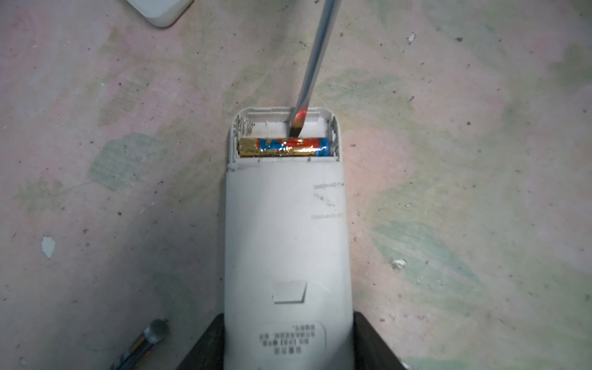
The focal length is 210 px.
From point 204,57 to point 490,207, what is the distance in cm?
17.0

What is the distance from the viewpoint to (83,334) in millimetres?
115

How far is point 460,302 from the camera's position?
0.309 feet

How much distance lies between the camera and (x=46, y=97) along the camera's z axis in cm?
13.6

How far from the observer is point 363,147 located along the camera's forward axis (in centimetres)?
10.7

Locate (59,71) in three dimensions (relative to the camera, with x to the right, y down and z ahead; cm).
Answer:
(-15.1, -8.1, 13.8)

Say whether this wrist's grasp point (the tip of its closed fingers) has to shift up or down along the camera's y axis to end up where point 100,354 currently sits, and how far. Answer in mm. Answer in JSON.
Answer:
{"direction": "down", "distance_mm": 26}

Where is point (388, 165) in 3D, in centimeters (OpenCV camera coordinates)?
(5.1, -1.7, 10.5)

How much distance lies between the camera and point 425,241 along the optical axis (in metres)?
0.099

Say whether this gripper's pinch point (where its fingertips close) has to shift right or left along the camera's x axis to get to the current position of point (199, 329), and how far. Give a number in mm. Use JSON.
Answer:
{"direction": "left", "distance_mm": 44}

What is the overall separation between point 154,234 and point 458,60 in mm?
183

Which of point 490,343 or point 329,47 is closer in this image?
point 490,343

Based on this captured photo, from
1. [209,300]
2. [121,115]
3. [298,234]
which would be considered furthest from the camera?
[121,115]

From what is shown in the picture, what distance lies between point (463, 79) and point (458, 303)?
102 millimetres

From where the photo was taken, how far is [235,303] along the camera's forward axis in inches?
3.29

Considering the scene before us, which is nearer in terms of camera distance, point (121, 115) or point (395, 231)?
point (395, 231)

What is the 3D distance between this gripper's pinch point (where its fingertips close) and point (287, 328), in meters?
0.013

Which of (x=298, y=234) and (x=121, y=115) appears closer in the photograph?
(x=298, y=234)

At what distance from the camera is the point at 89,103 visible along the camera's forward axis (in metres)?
0.132

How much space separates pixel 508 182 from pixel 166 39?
202 mm

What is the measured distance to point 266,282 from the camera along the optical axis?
0.277 feet

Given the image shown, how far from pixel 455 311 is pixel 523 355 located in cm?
3.0

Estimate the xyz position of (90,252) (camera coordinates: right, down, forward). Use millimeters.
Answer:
(-114, 26, 120)

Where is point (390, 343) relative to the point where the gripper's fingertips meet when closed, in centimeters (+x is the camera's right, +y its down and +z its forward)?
(4.8, 1.0, 0.1)

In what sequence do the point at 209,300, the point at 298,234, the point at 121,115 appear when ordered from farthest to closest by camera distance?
the point at 121,115
the point at 209,300
the point at 298,234

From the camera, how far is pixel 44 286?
121mm

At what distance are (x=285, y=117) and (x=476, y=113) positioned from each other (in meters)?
0.095
